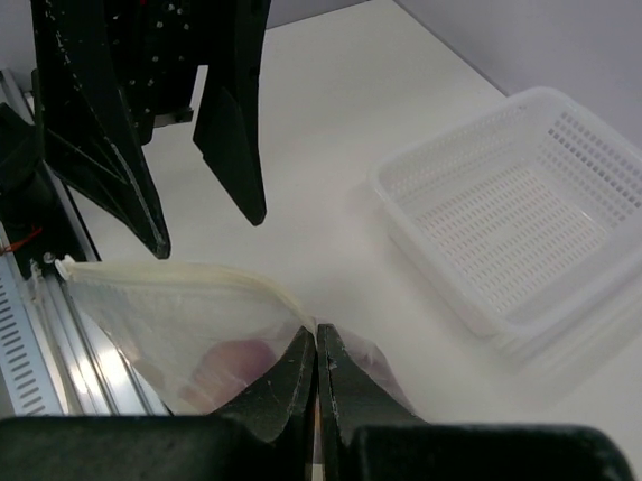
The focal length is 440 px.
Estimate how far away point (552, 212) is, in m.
0.63
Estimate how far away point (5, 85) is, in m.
0.67
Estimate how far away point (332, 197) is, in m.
0.62
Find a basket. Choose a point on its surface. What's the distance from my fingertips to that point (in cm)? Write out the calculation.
Where the fingertips would meet: at (317, 332), depth ≈ 14.9 cm
Basket: at (526, 207), depth ≈ 63.1 cm
Forward = object depth - fingertip depth = 63.1 - 14.9 = 48.2 cm
Right of the fingertips ≈ 28.9 cm
Down from the fingertips ≈ -11.4 cm
Total distance = sqrt(forward^2 + right^2 + down^2) = sqrt(48.2^2 + 28.9^2 + (-11.4)^2) = 57.3 cm
